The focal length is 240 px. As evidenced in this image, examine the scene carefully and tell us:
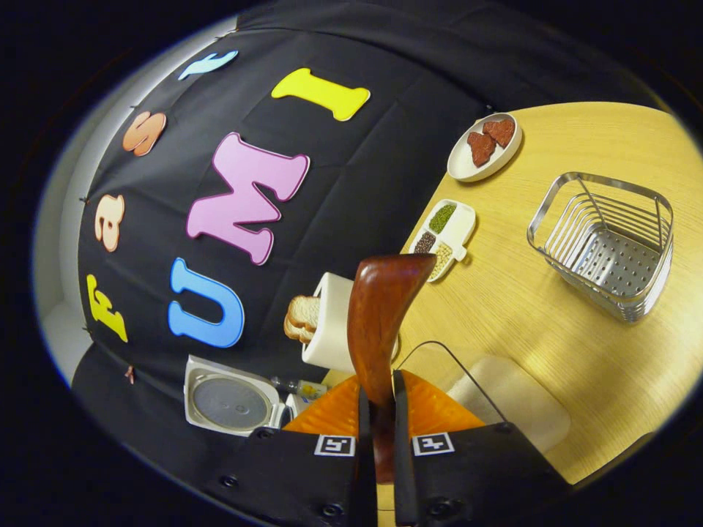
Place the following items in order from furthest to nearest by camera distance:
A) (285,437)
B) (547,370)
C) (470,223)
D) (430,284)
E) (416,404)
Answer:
(430,284), (470,223), (547,370), (416,404), (285,437)

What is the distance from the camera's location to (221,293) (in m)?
0.71

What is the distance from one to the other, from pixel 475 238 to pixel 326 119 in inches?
22.37

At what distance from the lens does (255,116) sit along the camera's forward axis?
1.814 feet

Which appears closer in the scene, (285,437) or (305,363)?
(285,437)

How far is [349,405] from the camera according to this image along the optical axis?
96 millimetres

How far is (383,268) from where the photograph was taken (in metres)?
0.09

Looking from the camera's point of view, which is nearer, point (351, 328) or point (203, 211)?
point (351, 328)

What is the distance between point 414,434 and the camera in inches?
2.63

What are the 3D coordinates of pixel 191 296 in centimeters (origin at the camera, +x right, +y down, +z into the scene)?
(-57.5, 12.7, 69.1)

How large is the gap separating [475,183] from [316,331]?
43.3 cm

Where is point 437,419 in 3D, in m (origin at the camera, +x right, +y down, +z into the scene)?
(0.035, 0.077, 0.075)

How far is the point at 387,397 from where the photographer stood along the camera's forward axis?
0.10 meters

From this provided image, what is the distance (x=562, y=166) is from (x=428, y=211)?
38.3 cm

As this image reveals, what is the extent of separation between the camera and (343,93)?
54.5 cm

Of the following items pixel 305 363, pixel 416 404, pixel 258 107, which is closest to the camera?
pixel 416 404

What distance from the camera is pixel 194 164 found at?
1.906 feet

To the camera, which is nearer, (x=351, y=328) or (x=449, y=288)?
(x=351, y=328)

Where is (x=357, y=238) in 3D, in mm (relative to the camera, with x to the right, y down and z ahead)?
(18, -84, 692)

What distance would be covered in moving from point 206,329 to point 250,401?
408 millimetres

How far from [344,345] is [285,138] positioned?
637 millimetres

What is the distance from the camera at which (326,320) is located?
38.7 cm

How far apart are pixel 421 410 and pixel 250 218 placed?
0.70 metres
